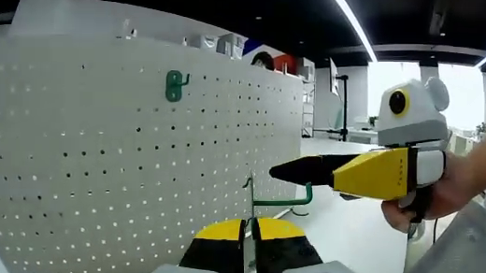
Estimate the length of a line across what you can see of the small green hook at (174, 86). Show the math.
True span ≈ 4.4 cm
Endpoints: (170, 101), (180, 71)
Span in the image = √((180 - 170)² + (101 - 71)²) = 32 px
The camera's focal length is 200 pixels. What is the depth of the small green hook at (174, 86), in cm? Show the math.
Depth = focal length × true span / span in the image = 200 × 4.4 / 32 = 27.5 cm
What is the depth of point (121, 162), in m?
0.213
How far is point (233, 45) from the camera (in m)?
2.781
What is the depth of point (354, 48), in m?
4.221
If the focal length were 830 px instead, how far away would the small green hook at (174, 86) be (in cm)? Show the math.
Depth = focal length × true span / span in the image = 830 × 4.4 / 32 = 114.1 cm
